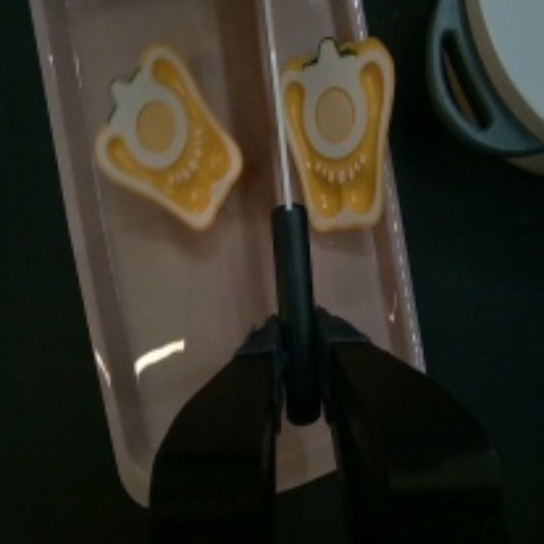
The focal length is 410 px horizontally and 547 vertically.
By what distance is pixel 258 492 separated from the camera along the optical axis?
0.071 m

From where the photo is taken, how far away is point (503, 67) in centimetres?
14.1

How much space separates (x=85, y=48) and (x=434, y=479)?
207 mm

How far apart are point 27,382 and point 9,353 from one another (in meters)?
0.014

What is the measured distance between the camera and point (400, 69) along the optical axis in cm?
19.6

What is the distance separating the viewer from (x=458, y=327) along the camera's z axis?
0.623 feet

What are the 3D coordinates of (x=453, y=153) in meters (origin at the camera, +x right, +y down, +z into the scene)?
(0.086, -0.042, 0.193)

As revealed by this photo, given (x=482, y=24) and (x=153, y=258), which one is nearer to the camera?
(x=482, y=24)

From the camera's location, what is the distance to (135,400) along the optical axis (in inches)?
7.53

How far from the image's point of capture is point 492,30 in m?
0.142

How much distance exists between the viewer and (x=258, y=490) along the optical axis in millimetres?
71

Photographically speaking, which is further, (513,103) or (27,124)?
(27,124)

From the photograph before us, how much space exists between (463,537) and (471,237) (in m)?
0.144

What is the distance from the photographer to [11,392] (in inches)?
7.80

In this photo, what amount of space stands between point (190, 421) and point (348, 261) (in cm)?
12.3

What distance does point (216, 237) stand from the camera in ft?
0.639

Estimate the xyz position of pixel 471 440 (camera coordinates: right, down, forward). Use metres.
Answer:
(0.036, 0.023, 0.073)

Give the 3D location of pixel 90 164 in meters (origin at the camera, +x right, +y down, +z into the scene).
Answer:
(-0.086, -0.038, 0.198)

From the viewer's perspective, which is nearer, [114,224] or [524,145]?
[524,145]

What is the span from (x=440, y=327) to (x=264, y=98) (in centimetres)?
11.5

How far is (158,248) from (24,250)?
0.066 m
